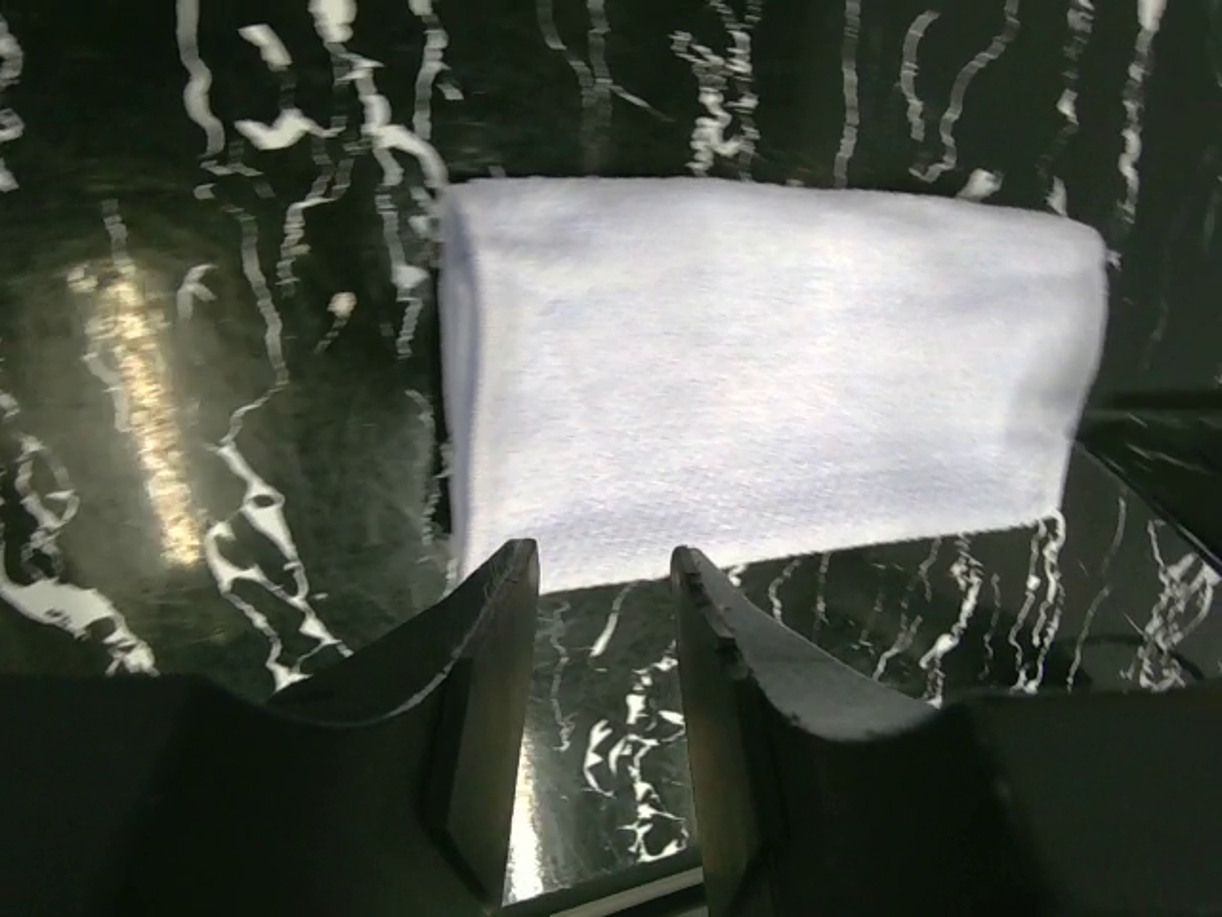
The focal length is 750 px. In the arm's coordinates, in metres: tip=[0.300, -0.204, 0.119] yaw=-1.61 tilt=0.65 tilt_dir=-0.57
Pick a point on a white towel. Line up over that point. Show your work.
White towel: at (739, 371)
Spot straight below the gripper: (506, 447)
Error right in the image ≈ 0.082 m
Error up in the image ≈ 0.017 m
Image right, in the arm's axes = (cos(yaw), sin(yaw)) = (cos(-1.61), sin(-1.61)) = (-0.039, -0.999)
Image up, in the arm's axes = (-sin(yaw), cos(yaw)) = (0.999, -0.039)
Move = error right * image right + error up * image up = 0.082 * (-0.039, -0.999) + 0.017 * (0.999, -0.039) = (0.014, -0.083) m
Target = tip + move = (0.300, -0.204) + (0.014, -0.083) = (0.314, -0.287) m
Length of the move = sqrt(0.014^2 + (-0.083)^2) = 0.084 m
Lined up already (within 0.02 m)? 0.084 >= 0.02, so no
